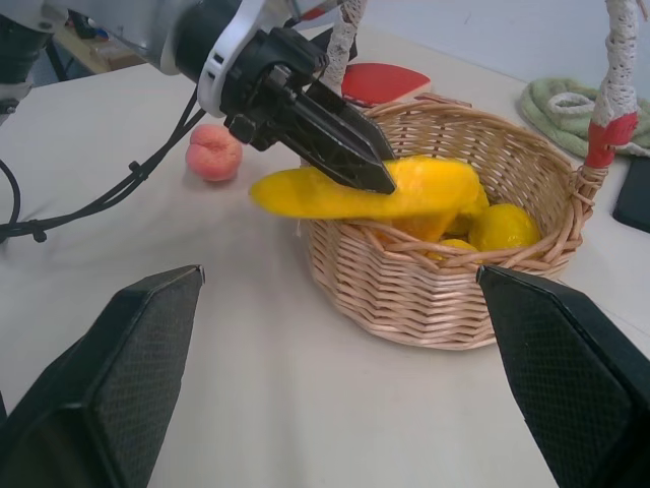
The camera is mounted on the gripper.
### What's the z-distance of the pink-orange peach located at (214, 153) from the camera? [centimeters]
approx. 37.7cm

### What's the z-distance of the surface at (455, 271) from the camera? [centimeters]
approx. 22.1cm

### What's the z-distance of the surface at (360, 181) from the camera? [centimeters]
approx. 20.4cm

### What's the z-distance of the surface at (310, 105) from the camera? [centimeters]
approx. 19.1cm

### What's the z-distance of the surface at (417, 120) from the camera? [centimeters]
approx. 35.4cm

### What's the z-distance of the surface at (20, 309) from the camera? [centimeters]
approx. 29.2cm

